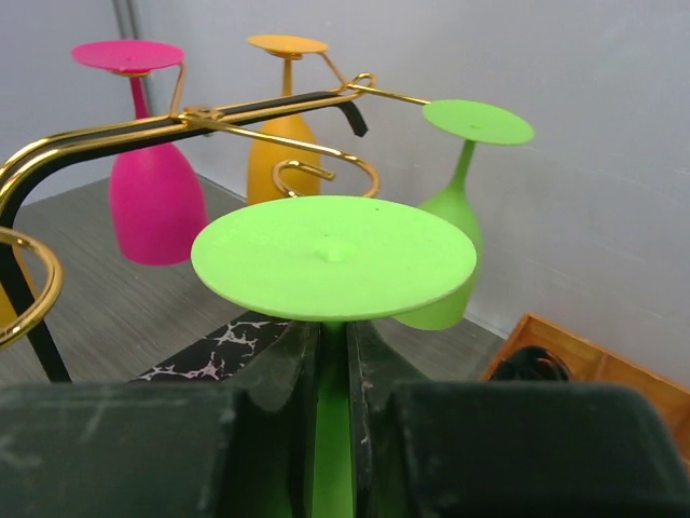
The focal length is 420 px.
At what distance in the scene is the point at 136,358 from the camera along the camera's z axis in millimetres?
447

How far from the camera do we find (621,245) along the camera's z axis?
40.9 centimetres

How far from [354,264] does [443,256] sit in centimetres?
2.4

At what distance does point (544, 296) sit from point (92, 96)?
0.78 metres

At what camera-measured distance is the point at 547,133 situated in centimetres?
40.7

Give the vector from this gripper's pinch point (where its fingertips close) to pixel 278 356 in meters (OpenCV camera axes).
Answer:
(-0.011, 0.003, -0.054)

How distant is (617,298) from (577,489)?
48.7 cm

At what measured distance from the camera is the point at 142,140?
229mm

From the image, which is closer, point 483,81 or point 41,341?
point 41,341

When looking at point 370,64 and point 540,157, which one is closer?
point 540,157

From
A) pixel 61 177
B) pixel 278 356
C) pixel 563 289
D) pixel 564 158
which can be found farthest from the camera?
pixel 61 177

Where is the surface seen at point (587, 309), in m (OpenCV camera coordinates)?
(0.270, 0.049, 0.458)

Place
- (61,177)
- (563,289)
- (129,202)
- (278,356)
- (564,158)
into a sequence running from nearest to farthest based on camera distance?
(278,356), (129,202), (564,158), (563,289), (61,177)

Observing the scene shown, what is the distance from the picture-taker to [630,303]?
42.7 cm

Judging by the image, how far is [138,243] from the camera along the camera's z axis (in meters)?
0.36

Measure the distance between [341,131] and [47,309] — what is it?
486 mm

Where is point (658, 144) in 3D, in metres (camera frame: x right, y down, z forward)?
(0.271, -0.102, 0.356)

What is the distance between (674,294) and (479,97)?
0.27 meters

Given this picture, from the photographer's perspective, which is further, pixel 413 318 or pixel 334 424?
pixel 413 318

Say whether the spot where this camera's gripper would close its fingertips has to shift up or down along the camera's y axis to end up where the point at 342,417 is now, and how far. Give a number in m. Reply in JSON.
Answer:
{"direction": "down", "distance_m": 0.023}

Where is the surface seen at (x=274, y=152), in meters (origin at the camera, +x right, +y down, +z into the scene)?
(-0.064, -0.110, 0.420)

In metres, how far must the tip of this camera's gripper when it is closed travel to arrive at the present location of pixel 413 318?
0.22

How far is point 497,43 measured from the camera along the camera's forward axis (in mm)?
398

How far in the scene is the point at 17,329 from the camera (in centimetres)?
11.2

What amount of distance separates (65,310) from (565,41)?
0.59 meters

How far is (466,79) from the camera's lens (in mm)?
431

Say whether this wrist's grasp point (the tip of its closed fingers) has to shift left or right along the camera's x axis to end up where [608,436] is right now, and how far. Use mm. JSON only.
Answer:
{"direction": "right", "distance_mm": 23}
